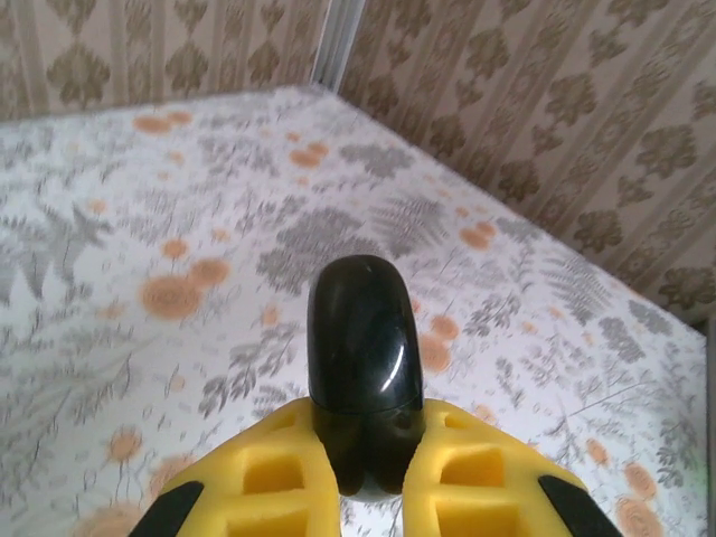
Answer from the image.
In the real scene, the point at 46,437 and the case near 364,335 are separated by 0.26 m, point to point.
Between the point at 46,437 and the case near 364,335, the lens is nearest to the case near 364,335.
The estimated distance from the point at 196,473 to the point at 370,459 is 0.03 m.
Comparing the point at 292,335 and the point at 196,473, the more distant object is the point at 292,335.
